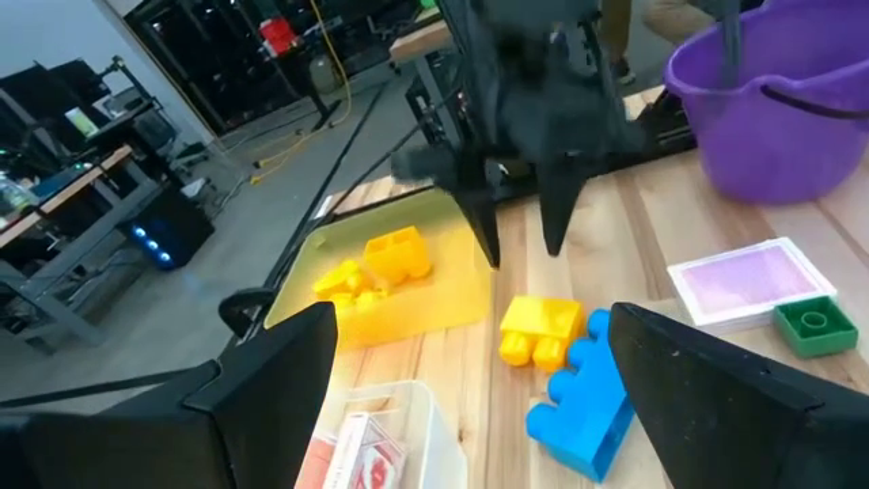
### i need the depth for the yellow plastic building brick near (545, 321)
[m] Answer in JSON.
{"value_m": 0.374}

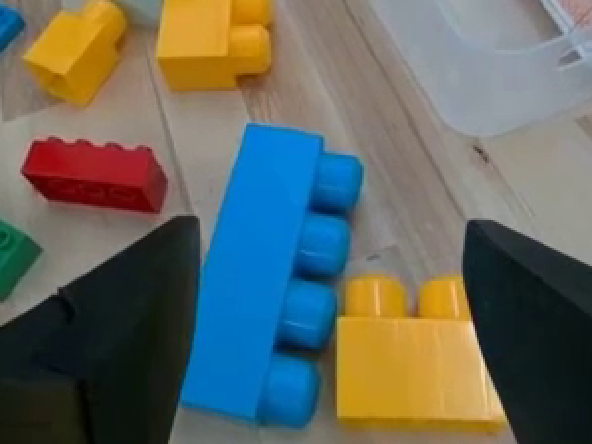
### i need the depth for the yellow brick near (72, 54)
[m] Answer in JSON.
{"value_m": 0.347}

